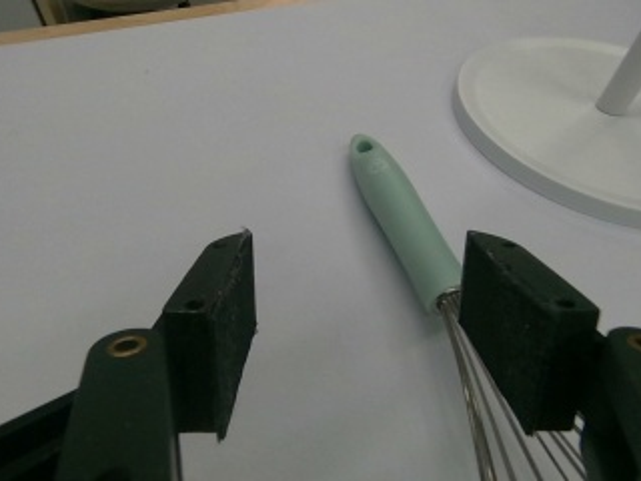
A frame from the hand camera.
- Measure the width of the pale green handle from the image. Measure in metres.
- 0.022 m.
